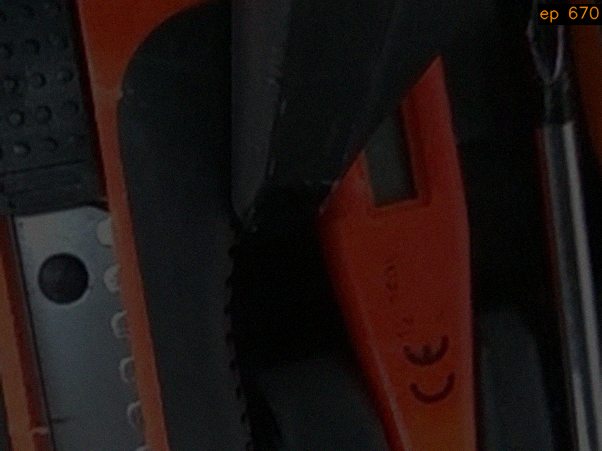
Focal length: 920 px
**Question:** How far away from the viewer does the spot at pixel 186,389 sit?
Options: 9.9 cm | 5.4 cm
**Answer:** 9.9 cm

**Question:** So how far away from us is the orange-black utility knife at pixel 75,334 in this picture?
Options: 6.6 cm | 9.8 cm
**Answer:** 9.8 cm

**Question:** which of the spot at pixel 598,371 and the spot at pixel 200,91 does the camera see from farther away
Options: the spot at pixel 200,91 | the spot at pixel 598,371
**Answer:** the spot at pixel 598,371

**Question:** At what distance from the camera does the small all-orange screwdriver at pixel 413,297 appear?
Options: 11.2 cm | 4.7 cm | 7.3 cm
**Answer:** 11.2 cm

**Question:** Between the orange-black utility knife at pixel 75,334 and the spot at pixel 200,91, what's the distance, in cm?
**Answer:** 3.0 cm.

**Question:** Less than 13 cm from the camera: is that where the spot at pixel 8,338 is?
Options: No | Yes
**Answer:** Yes

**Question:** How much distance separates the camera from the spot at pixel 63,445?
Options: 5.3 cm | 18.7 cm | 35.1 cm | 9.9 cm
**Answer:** 9.9 cm

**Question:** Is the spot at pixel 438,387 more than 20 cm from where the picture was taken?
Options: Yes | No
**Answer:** No

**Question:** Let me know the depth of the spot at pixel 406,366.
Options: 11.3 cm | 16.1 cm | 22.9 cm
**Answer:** 11.3 cm

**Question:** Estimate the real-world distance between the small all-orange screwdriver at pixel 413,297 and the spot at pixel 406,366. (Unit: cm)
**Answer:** 0.9 cm.

